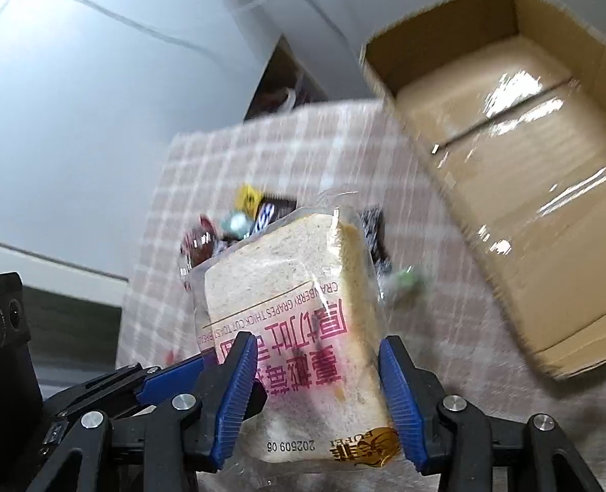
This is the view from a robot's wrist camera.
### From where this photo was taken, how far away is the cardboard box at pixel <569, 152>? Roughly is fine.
6 in

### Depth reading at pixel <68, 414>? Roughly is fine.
5 in

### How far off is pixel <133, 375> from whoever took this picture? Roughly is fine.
6 in

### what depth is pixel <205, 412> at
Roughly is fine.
3 in

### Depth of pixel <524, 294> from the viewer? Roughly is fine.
6 in

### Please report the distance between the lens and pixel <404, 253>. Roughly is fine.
9 in

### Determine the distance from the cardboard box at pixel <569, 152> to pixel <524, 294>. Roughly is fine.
4 in

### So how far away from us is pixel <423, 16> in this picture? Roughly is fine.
8 in

